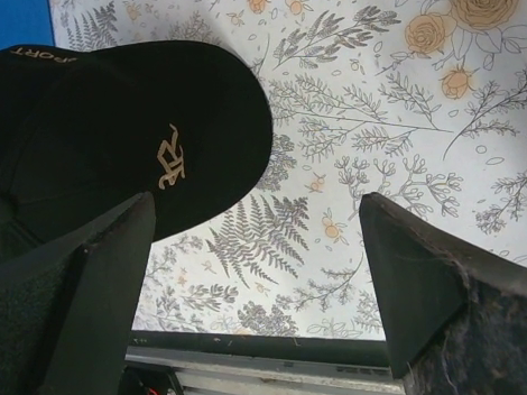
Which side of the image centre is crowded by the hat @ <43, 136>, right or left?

left

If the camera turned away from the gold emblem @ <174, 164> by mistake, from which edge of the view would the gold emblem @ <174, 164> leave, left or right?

left

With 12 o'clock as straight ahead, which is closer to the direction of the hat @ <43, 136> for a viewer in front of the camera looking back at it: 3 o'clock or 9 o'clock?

3 o'clock

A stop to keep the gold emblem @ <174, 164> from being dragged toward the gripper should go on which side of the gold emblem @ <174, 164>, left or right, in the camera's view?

right

